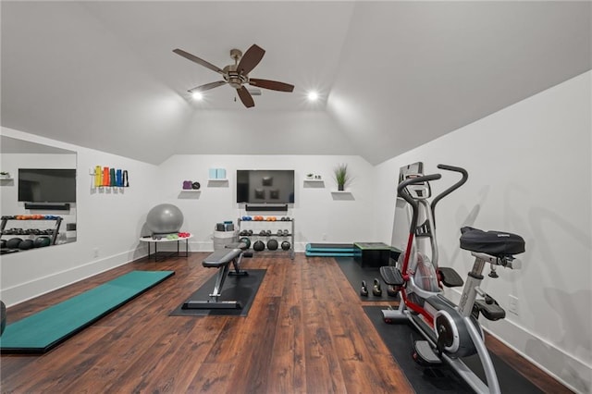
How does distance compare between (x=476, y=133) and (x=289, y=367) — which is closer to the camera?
(x=289, y=367)

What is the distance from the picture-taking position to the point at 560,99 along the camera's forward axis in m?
1.57

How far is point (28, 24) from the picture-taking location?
6.38ft

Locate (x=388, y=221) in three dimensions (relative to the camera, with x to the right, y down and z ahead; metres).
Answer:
(1.90, 0.51, 4.57)

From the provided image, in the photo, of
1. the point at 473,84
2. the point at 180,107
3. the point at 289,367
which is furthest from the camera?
the point at 180,107

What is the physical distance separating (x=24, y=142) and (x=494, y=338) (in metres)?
5.63

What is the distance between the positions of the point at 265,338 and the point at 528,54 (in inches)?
119

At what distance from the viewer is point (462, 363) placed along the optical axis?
1.56m

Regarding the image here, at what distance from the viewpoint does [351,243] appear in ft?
17.6

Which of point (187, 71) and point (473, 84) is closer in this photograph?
point (473, 84)

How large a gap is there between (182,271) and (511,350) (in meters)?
4.32

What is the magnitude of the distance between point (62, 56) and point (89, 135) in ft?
4.57

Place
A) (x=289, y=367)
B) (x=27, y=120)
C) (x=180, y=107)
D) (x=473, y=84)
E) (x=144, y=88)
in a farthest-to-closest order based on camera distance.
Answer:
(x=180, y=107), (x=144, y=88), (x=27, y=120), (x=473, y=84), (x=289, y=367)

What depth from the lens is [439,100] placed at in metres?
2.41

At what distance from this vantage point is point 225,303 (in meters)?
2.58

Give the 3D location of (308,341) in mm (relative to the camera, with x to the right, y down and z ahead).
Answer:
(112, 1303, 1995)

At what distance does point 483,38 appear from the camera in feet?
5.45

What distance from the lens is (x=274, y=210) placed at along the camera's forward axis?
5406 millimetres

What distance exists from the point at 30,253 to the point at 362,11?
15.7ft

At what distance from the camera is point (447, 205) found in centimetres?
270

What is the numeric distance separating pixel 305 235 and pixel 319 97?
3.08m

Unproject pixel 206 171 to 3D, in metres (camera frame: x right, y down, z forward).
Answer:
(-2.17, -0.62, 5.39)
